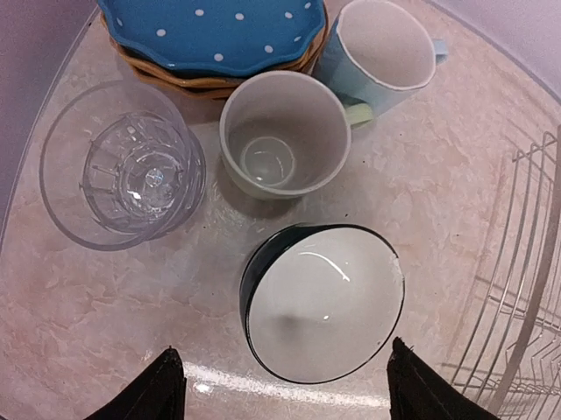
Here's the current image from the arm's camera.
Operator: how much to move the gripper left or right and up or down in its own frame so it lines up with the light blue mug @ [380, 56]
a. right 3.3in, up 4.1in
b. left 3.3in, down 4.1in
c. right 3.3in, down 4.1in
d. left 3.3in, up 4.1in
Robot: a
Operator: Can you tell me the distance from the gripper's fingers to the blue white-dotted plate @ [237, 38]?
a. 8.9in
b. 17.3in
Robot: a
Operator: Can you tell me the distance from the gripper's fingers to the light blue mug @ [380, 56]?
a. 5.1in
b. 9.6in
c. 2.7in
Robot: b
